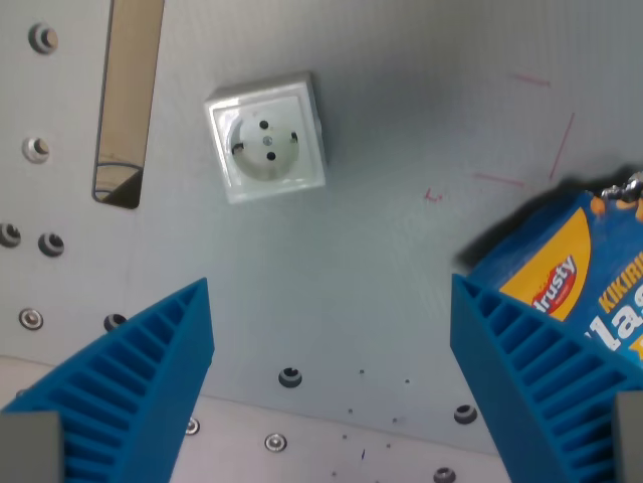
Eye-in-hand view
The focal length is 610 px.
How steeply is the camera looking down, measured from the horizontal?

70°

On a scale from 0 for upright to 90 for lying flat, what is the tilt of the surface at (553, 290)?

88°

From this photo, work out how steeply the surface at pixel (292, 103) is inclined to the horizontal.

17°

